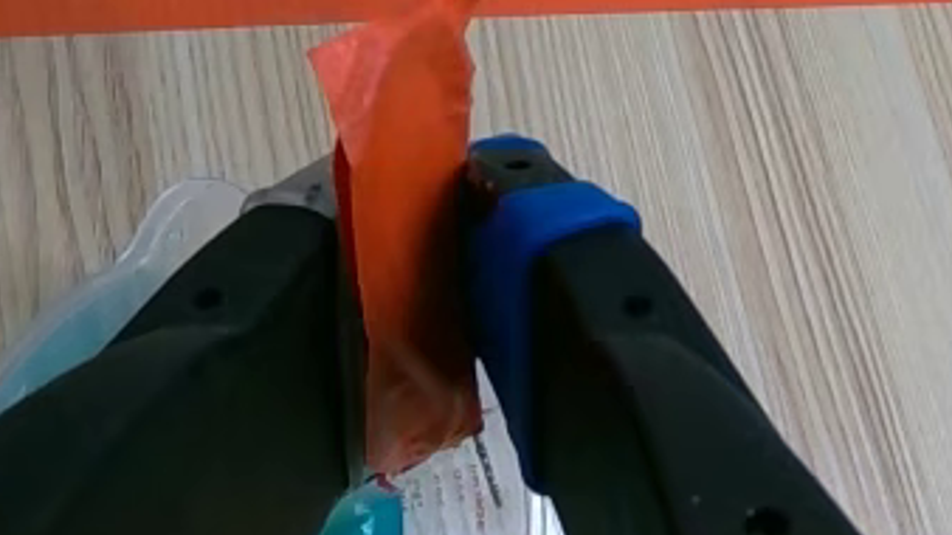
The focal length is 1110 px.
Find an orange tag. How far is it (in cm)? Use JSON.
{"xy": [395, 77], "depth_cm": 11.1}
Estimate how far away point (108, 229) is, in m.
0.260
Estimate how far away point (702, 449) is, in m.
0.074
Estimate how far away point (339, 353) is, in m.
0.111
